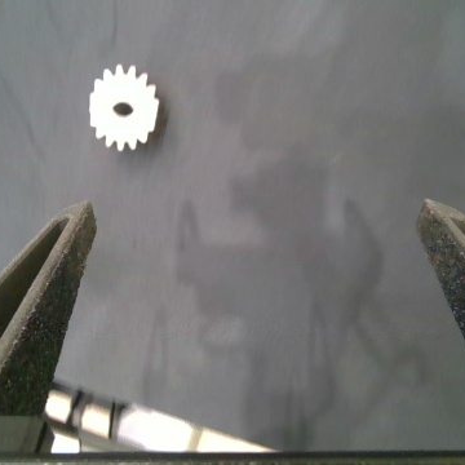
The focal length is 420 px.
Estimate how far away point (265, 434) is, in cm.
29.7
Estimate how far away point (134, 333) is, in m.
0.300
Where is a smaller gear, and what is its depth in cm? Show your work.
Pixel: (124, 103)
Opposite edges: (124, 72), (124, 146)
Span in pixels = 146 − 72 = 74 px
Actual span ≈ 4.4 cm
Distance = focal length × actual span / span in pixels = 420 × 4.4 / 74 = 25.0 cm
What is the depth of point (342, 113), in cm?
25.8
